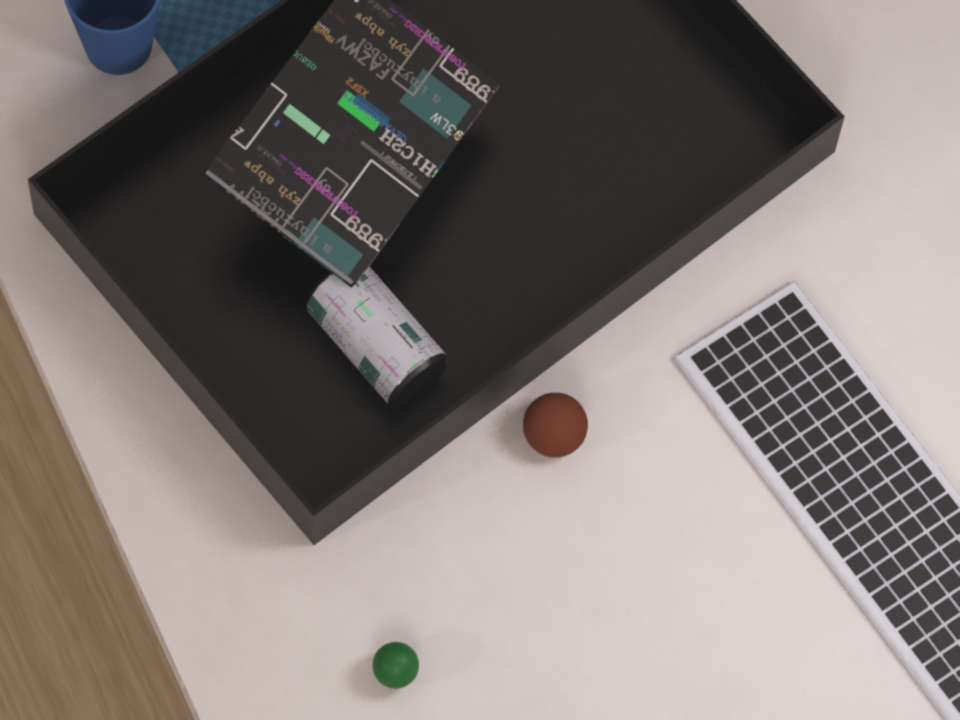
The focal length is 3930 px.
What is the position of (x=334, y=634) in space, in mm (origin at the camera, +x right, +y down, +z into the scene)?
(-124, 235, 3355)

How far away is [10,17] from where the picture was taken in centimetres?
356.4

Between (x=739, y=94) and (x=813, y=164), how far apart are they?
0.097 meters

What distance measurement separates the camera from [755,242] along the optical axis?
350.5cm

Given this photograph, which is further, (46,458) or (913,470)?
(46,458)

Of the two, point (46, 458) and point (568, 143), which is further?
point (46, 458)

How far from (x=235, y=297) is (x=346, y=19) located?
264mm

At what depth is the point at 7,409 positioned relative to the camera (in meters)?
4.171

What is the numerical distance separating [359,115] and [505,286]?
0.661 feet

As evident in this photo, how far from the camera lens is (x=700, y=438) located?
3433 mm

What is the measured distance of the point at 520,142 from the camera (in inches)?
139.01

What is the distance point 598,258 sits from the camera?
349.1cm

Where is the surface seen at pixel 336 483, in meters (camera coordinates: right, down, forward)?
(-0.124, 0.107, 3.403)

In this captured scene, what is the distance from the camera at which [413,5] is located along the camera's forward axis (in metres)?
3.579

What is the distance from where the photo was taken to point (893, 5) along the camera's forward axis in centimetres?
359.9

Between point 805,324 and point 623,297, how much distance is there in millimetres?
164

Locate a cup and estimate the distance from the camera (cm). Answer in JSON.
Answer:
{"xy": [115, 32], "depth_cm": 344.1}

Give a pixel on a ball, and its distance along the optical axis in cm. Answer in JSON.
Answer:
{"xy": [555, 424], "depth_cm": 337.4}

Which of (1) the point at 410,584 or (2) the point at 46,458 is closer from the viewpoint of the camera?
(1) the point at 410,584
